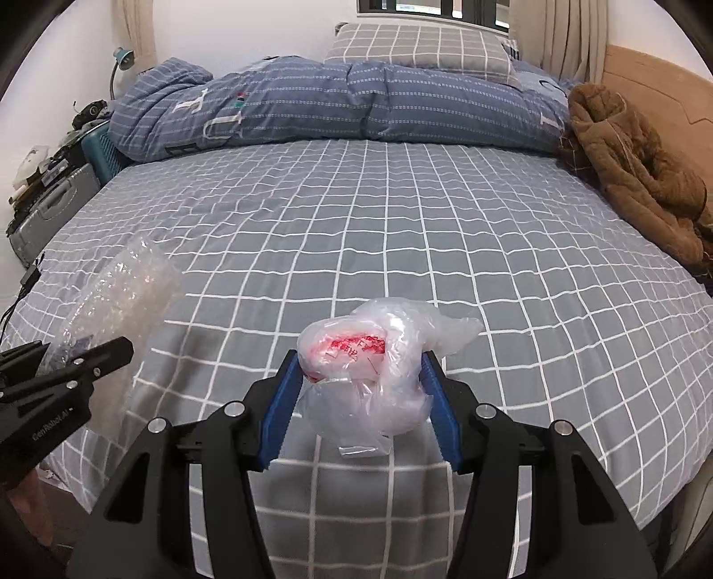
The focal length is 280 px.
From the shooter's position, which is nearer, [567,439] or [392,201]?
[567,439]

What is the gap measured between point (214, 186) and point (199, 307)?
35.4cm

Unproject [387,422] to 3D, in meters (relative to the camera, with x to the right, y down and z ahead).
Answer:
(0.009, 0.049, 0.093)

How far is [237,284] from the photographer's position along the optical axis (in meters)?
0.27

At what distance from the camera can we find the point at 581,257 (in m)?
0.29

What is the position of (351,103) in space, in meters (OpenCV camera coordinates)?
(-0.027, -0.458, 0.561)

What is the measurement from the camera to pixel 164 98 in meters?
0.60

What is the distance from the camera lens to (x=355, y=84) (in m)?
0.54

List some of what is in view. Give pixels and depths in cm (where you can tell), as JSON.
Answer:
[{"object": "wooden headboard", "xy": [660, 89]}, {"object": "checked pillow", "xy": [424, 45]}, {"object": "brown jacket", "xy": [633, 174]}, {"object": "folded blue quilt", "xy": [334, 103], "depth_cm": 56.1}]

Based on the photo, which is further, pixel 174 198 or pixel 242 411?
pixel 174 198

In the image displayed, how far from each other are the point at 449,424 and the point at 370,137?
727mm

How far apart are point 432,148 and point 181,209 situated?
1.919 feet

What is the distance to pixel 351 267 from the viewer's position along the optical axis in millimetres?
288

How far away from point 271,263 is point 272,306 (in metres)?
0.06

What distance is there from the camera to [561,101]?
55.2 centimetres

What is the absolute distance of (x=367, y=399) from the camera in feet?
0.31

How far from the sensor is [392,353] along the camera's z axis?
0.323ft

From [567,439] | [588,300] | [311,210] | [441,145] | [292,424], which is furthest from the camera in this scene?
[441,145]
